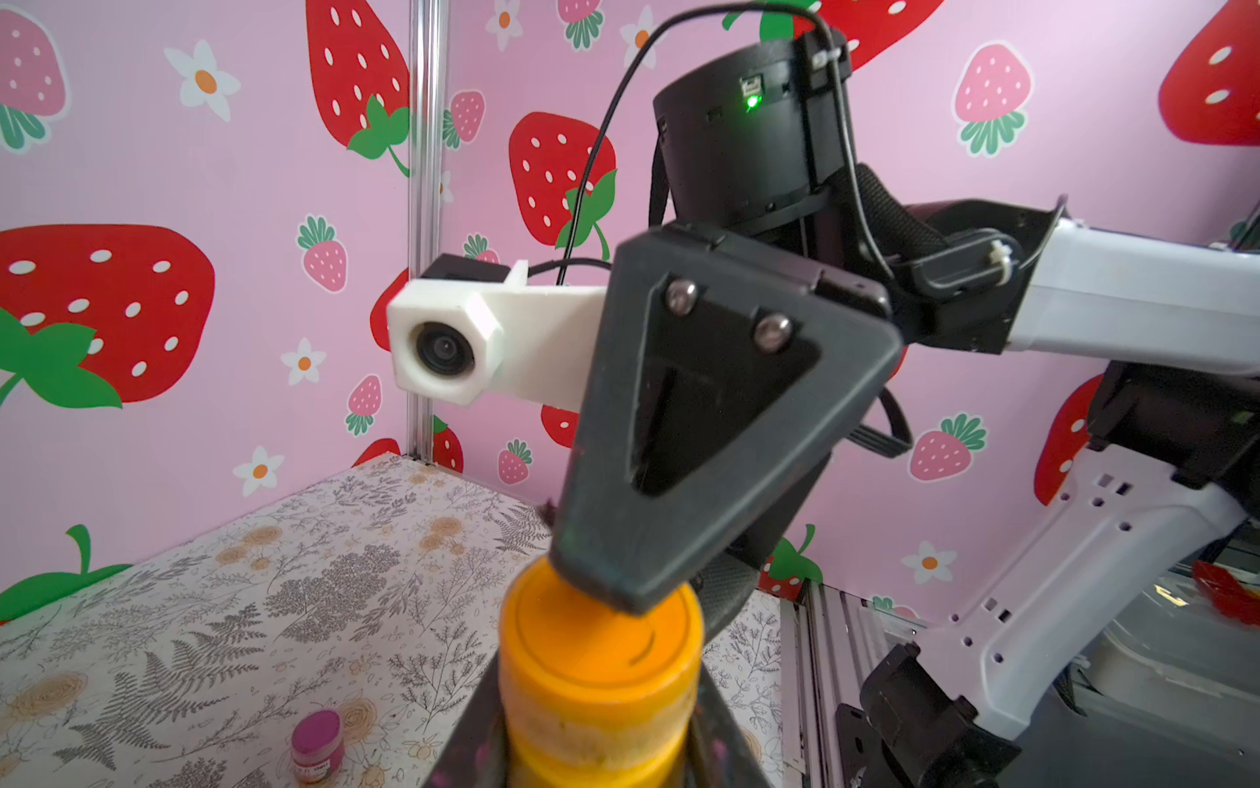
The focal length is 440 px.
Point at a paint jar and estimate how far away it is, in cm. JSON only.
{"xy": [597, 671], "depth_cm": 6.1}
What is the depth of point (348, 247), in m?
0.623
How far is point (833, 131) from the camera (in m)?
0.147
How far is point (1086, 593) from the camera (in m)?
0.291
